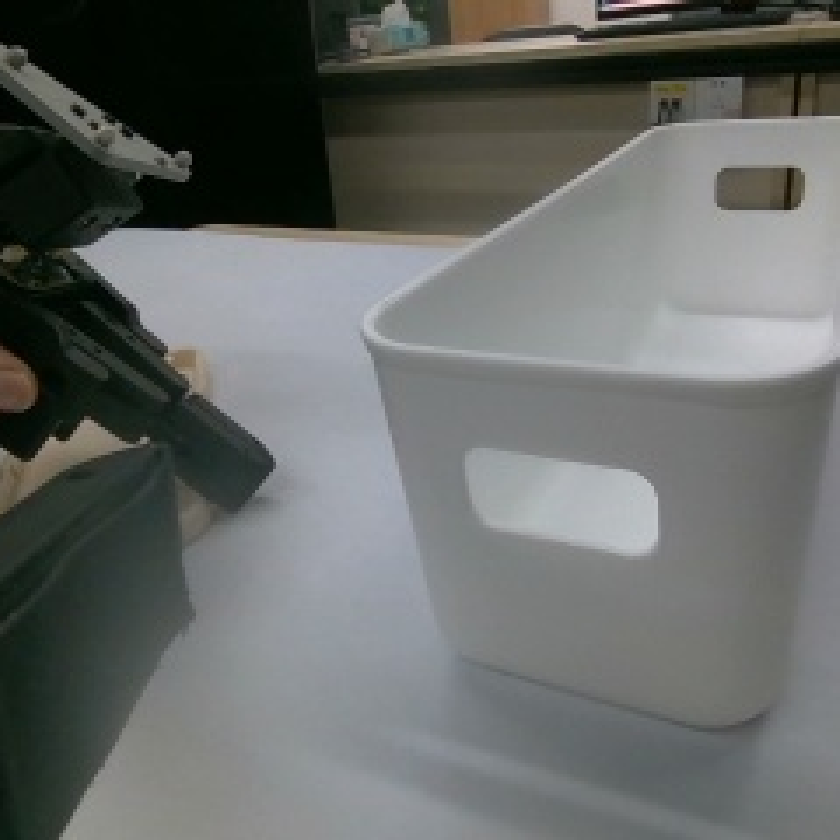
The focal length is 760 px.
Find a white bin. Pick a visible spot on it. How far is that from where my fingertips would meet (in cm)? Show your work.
Where the fingertips would meet: at (534, 476), depth ≈ 11.2 cm
White bin: at (652, 299), depth ≈ 38.6 cm
Ahead = object depth - fingertip depth = 38.6 - 11.2 = 27.4 cm
Right of the fingertips ≈ 8.2 cm
Down from the fingertips ≈ -7.0 cm
Total distance = √(ahead² + right² + down²) = √(27.4² + 8.2² + (-7.0)²) = 29.4 cm
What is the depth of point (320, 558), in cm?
25.2
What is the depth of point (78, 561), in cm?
7.1
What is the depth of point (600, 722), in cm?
18.4
